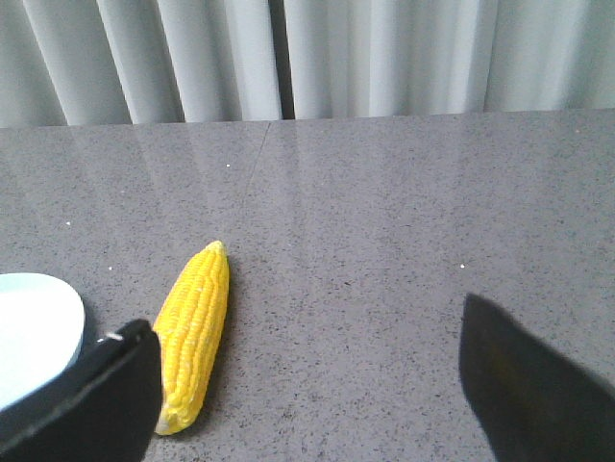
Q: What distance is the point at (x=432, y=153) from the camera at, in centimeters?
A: 60.4 centimeters
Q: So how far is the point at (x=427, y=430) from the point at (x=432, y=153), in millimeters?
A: 378 millimeters
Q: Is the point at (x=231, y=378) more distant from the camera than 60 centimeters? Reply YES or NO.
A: NO
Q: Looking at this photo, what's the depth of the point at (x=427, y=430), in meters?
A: 0.309 meters
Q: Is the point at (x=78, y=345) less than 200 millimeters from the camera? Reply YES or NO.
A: NO
